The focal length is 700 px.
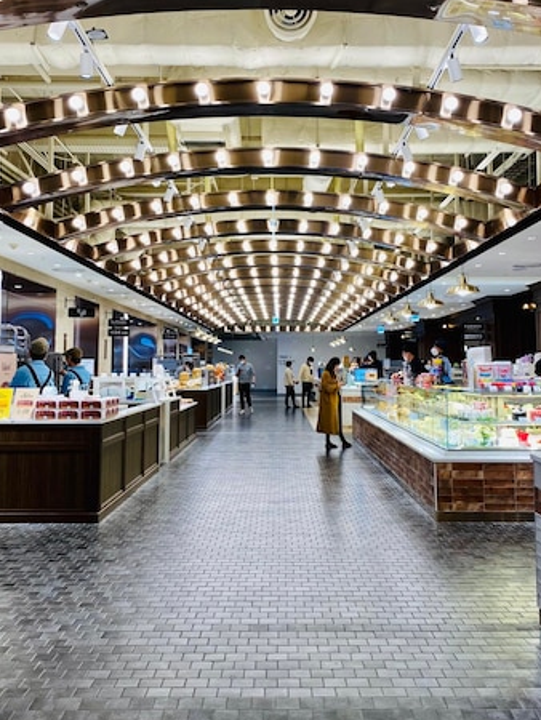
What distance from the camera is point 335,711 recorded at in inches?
126

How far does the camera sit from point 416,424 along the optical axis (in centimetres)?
870

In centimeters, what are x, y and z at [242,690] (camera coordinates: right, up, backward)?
(-13, -155, -343)

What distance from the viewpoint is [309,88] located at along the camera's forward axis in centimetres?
638

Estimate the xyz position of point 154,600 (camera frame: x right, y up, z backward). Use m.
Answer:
(-0.76, -1.57, -4.74)

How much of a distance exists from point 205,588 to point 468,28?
4.50 meters

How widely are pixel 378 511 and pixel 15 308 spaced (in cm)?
1050

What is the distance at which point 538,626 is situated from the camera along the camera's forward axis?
4.16 m

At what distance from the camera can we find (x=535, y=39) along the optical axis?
5.84 metres

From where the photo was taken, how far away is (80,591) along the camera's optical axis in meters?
4.91

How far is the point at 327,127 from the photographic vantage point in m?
9.64

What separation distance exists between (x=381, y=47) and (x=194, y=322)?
2408 cm

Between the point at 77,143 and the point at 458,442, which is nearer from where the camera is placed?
the point at 458,442

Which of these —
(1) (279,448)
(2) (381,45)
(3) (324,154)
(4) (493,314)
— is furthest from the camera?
(4) (493,314)

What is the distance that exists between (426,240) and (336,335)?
30839mm

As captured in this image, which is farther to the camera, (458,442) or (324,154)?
(324,154)

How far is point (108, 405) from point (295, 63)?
390 cm

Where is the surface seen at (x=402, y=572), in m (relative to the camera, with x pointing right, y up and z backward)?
(0.98, -1.56, -5.28)

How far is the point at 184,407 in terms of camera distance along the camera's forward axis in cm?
1383

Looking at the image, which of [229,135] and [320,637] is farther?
[229,135]

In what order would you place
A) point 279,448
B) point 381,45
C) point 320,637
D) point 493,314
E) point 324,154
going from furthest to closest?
1. point 493,314
2. point 279,448
3. point 324,154
4. point 381,45
5. point 320,637

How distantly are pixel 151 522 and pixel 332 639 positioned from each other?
337 centimetres

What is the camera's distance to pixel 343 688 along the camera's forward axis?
3426 mm
